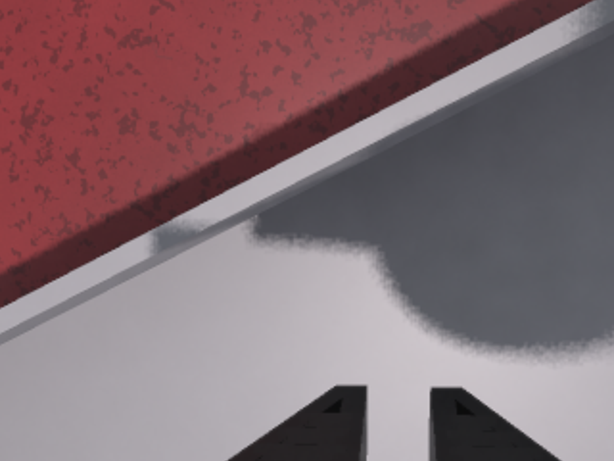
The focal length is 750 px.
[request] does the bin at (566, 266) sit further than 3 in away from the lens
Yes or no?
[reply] Yes
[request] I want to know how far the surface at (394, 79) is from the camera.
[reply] Along the camera's viewing axis, the surface at (394, 79) is 7.4 in out.
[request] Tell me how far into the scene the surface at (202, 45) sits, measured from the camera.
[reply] Seen from the camera, the surface at (202, 45) lies at a depth of 7.8 in.
